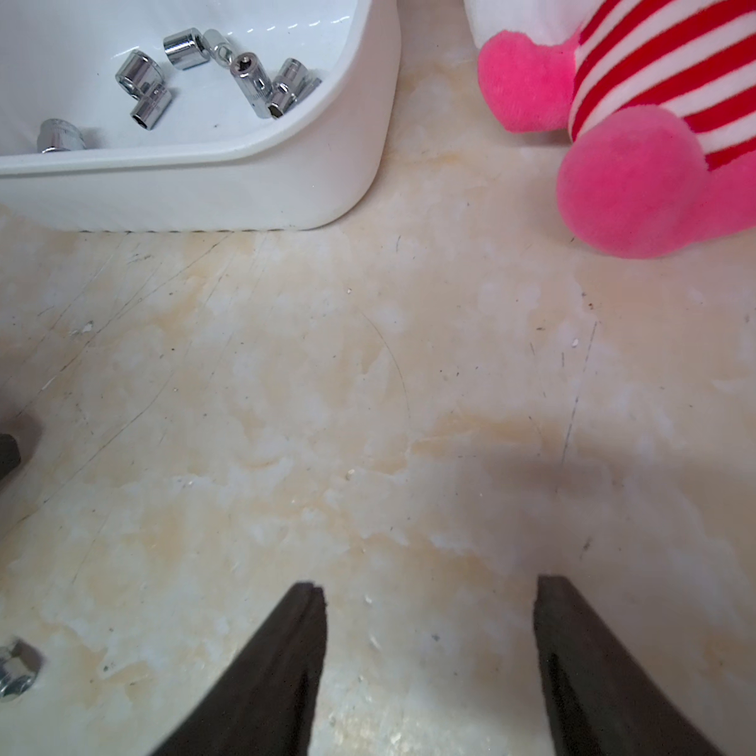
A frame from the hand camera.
<question>how far to strafe and how far to raise or lower to aim at the short socket at <145, 114>
(Unit: metres)</question>
<answer>0.176 meters left / 0.104 meters up</answer>
<question>What is the lateral distance, with direction, from the gripper tips to the plush doll? (Unit: metres)</question>
<answer>0.092 meters right</answer>
<question>Would the hand remain short of the plush doll following a 0.04 meters forward move along its axis?</question>
<answer>yes</answer>
